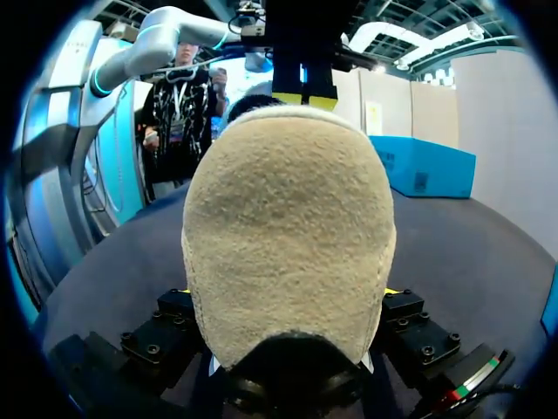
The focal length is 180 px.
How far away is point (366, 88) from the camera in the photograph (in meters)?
1.731

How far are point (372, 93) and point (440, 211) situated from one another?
7.243 feet

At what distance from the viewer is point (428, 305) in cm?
11.2

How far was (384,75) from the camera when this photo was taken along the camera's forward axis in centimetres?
164.8

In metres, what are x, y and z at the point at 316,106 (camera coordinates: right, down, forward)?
(0.017, -0.072, 0.106)

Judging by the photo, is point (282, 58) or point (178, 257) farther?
point (178, 257)

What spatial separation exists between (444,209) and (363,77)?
7.348ft

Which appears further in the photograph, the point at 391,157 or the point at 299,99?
the point at 391,157

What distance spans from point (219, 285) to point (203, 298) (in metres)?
0.011

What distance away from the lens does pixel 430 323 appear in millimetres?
51

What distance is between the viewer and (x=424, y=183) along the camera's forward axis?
14.17 inches

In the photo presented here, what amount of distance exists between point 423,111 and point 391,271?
102.38 inches

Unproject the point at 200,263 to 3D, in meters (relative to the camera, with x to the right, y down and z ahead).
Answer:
(-0.030, 0.016, 0.054)

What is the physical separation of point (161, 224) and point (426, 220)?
1.548 feet

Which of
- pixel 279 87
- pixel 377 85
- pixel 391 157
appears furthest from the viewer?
pixel 377 85

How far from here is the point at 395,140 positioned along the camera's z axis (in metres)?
0.396

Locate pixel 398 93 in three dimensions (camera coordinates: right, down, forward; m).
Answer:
(1.419, -1.608, 1.742)

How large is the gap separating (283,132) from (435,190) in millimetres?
494

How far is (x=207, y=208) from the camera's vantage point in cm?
5.3

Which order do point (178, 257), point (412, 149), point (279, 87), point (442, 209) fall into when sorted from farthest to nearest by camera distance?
point (412, 149), point (442, 209), point (178, 257), point (279, 87)

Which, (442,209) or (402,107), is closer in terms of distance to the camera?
(442,209)

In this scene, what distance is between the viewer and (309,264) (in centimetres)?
5.1

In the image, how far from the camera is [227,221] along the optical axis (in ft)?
0.171
